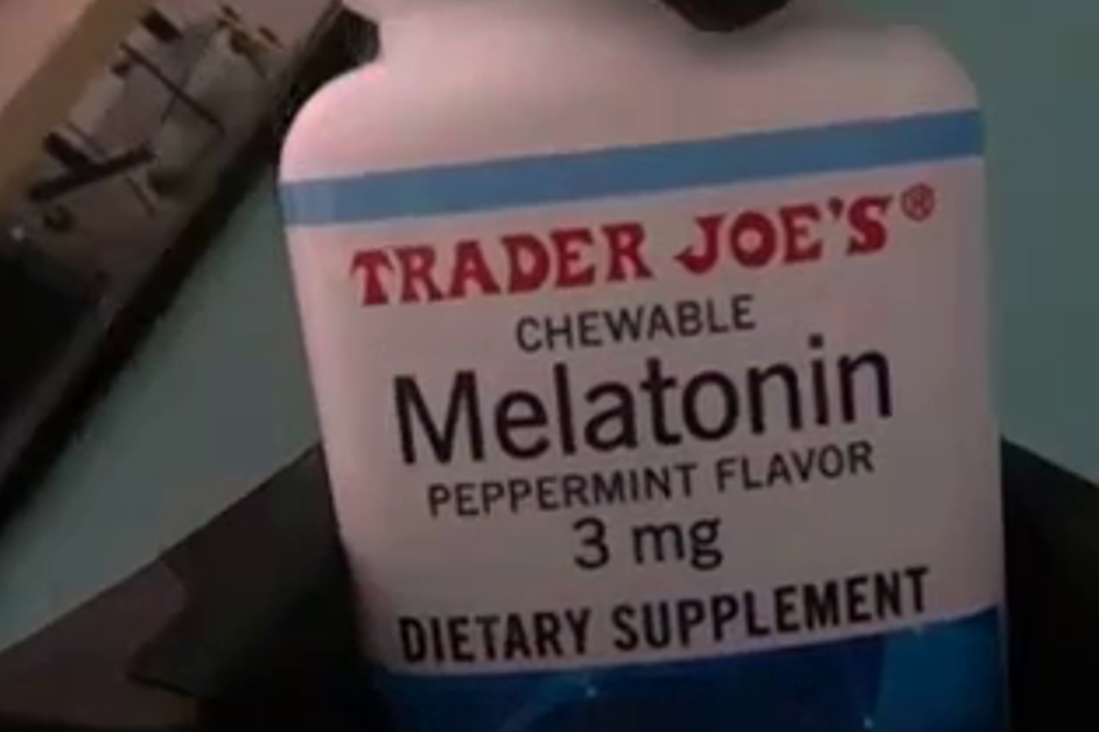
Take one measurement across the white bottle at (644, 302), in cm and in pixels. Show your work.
True span ≈ 4.4 cm
Endpoints: (304, 319), (986, 286)
Span in the image = √((986 − 304)² + (319 − 286)²) = 683 px
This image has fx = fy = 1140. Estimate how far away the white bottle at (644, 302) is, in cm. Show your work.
Depth = focal length × true span / span in the image = 1140 × 4.4 / 683 = 7.3 cm
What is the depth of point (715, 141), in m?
0.069
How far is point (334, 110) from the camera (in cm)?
7.3
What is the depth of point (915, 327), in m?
0.072
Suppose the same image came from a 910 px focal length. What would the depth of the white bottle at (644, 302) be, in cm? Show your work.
Depth = focal length × true span / span in the image = 910 × 4.4 / 683 = 5.9 cm
